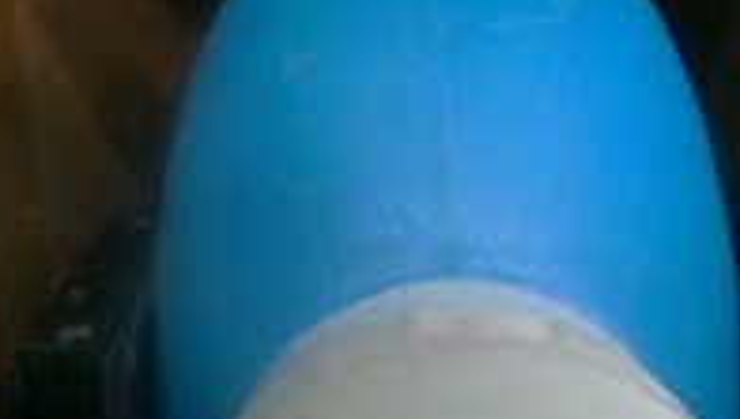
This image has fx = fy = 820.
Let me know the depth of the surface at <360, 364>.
Maybe 2.2 inches.

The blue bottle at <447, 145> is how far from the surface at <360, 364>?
0.8 inches or so.

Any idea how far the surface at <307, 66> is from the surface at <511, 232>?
Estimated: 0.8 inches.

